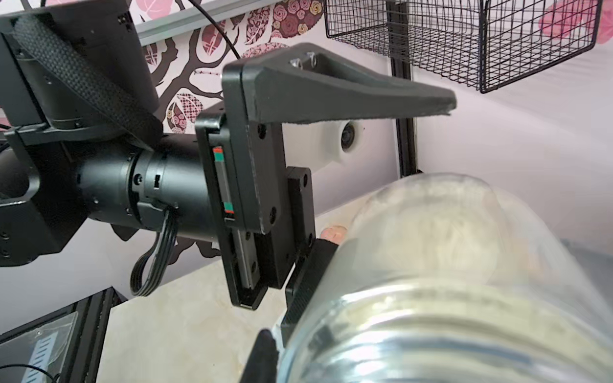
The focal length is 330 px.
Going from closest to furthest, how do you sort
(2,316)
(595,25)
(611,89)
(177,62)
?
(595,25) < (611,89) < (177,62) < (2,316)

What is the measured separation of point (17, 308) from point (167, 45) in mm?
585

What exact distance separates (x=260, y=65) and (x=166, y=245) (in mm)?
99

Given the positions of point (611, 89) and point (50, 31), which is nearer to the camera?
point (50, 31)

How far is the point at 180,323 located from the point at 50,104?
540 mm

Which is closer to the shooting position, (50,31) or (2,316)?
(50,31)

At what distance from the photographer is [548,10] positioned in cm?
39.6

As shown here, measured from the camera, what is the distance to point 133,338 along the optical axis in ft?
1.98

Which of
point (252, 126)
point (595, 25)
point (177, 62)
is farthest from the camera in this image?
point (177, 62)

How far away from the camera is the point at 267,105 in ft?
0.40

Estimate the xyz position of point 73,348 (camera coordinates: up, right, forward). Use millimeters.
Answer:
(-259, -421, 606)

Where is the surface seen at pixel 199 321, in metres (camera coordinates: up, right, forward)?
(-0.210, -0.192, 0.600)

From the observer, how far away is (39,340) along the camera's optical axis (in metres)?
0.64

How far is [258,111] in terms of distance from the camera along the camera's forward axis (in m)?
0.12

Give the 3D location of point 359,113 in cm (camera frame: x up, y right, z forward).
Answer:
(2.9, 2.0, 12.7)

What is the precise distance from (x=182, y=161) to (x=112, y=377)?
553mm

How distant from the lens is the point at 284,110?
12.2 centimetres

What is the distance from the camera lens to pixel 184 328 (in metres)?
0.59

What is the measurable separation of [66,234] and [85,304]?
2.109ft

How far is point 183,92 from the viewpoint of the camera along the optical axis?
1.923 ft

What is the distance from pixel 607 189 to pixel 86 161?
1.911 ft

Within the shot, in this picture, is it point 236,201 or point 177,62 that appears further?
point 177,62

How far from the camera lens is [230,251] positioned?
0.521ft
